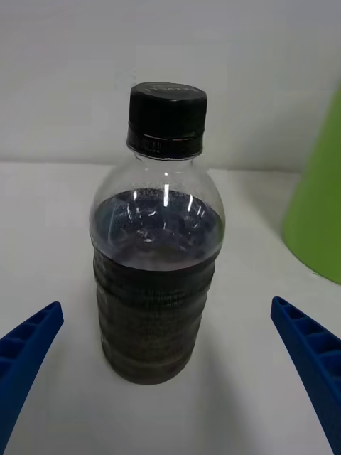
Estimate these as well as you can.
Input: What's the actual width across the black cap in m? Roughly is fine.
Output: 0.03
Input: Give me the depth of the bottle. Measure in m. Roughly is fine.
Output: 0.12
